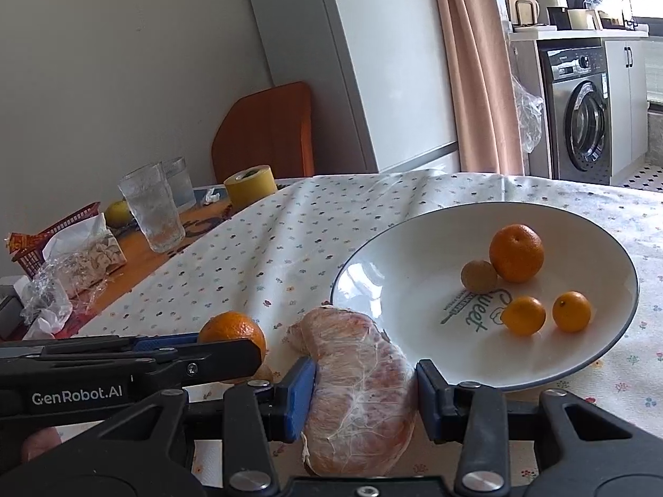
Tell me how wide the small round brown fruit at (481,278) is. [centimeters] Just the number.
2.7
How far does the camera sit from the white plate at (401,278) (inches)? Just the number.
12.2
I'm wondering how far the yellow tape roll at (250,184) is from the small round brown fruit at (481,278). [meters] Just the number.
0.426
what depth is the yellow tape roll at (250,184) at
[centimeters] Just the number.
58.4
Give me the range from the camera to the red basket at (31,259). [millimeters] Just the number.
568
